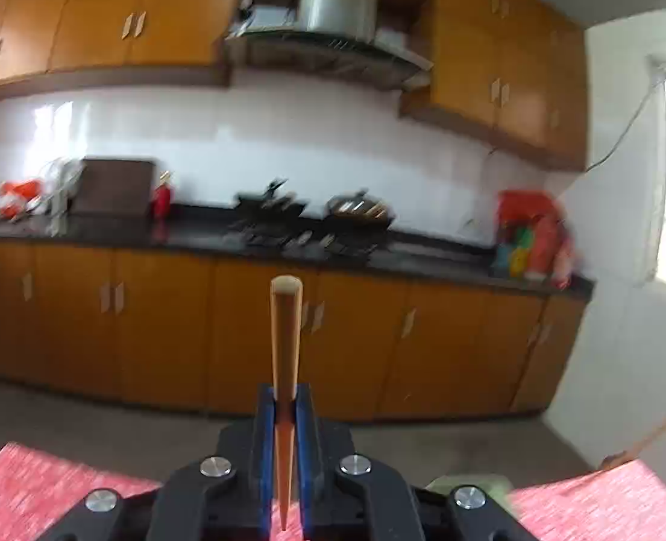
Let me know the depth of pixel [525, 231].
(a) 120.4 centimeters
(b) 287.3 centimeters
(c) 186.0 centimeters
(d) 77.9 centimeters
(c) 186.0 centimeters
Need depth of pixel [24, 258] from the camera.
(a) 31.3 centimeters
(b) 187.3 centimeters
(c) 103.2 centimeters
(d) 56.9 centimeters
(c) 103.2 centimeters
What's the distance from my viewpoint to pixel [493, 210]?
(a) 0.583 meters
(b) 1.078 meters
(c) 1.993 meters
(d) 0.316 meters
(c) 1.993 meters
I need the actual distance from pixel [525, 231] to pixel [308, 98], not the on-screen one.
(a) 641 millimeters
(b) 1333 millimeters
(b) 1333 millimeters
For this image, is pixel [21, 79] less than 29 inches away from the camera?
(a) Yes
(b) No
(b) No
